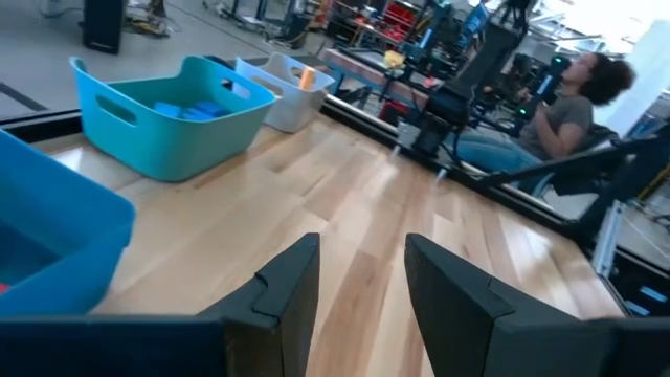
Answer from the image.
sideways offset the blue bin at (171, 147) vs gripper left: 0.163 m
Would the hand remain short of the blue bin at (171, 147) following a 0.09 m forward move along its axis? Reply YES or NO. YES
